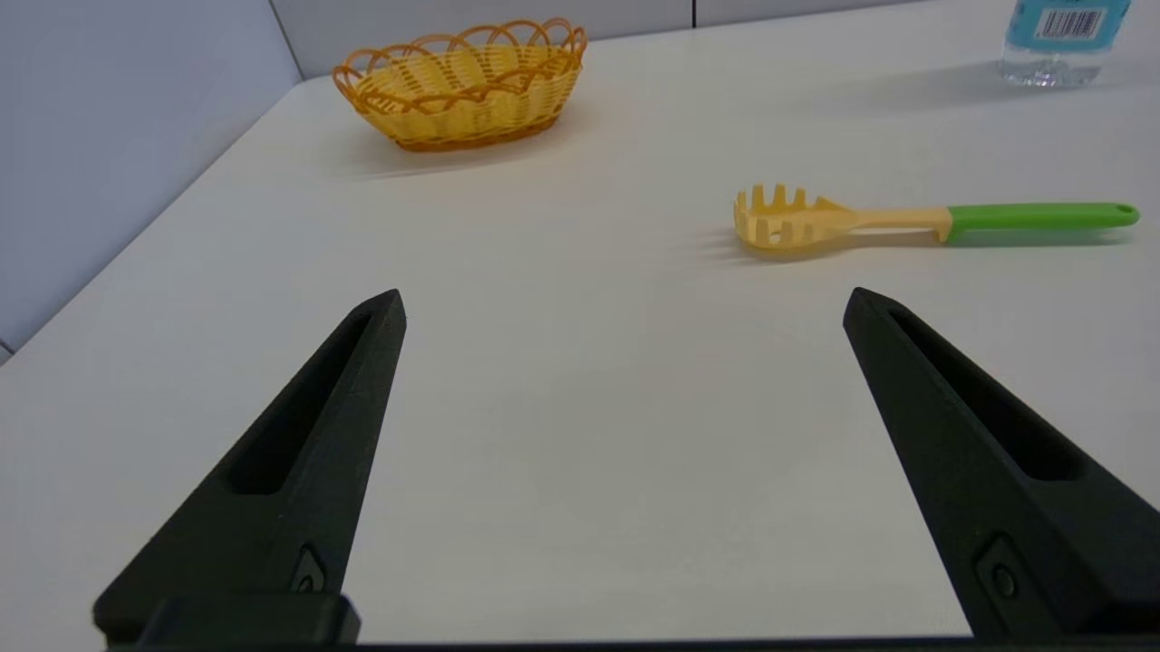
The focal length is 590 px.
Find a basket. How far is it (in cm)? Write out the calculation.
Pixel: (493, 89)
Edges: (355, 109), (581, 67)
Span in pixels = √((581 − 355)² + (109 − 67)²) = 230 px
Actual span ≈ 15.8 cm
Depth = focal length × actual span / span in pixels = 590 × 15.8 / 230 = 40.5 cm
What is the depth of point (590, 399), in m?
0.23
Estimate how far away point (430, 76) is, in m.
0.46
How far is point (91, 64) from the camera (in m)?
0.37
